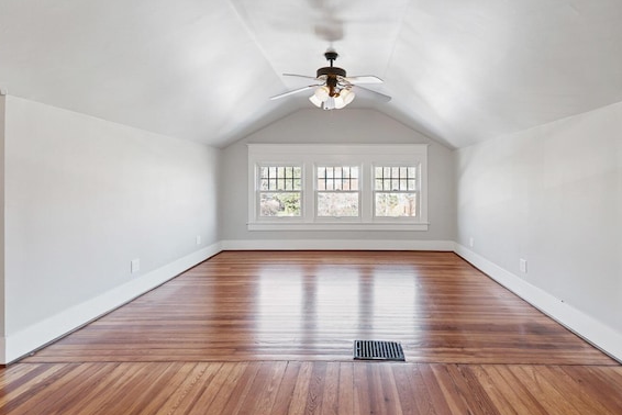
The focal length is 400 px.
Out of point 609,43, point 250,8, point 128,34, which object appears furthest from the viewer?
point 250,8

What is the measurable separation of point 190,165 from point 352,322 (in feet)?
12.1

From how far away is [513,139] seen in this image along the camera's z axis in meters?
4.73

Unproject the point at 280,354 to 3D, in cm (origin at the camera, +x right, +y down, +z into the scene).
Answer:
(-22, 108, 294)

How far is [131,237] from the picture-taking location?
4.35 m

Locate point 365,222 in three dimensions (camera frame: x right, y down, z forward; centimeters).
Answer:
(105, 29, 779)

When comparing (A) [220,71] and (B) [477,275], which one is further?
(B) [477,275]

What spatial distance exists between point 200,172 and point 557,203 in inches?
195

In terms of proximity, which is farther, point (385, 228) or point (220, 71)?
point (385, 228)

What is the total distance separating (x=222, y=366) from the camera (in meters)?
2.73

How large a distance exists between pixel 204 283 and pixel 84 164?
2.19 meters

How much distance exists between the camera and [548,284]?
3850mm

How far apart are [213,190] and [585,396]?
608 cm

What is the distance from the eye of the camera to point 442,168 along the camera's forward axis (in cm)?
765

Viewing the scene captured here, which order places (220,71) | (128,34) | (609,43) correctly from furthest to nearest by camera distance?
1. (220,71)
2. (128,34)
3. (609,43)

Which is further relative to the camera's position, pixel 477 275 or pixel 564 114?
pixel 477 275

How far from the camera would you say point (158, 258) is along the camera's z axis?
5.05m

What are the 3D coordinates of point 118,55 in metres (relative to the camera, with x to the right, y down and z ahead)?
(-1.46, -1.15, 3.05)

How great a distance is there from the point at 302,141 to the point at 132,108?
4.14 m

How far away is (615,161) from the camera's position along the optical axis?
9.40 feet

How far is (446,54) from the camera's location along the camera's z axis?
3.73 metres

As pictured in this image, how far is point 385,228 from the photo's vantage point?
7.76m

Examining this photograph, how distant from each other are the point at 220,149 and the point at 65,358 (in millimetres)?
5225
